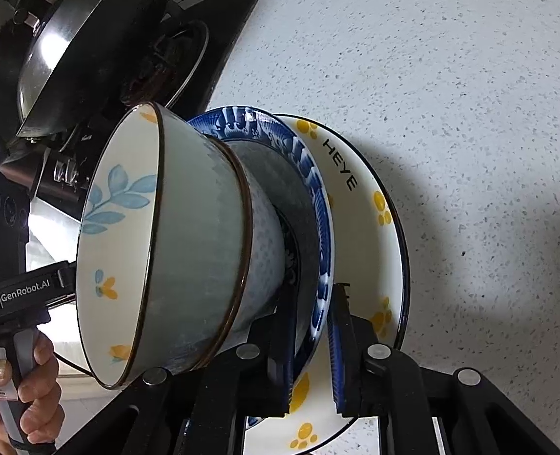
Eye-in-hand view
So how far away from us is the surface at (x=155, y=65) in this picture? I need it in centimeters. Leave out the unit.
32.5
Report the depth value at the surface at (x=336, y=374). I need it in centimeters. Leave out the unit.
7.3
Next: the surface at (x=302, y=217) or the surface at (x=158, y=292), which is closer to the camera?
surface at (x=158, y=292)
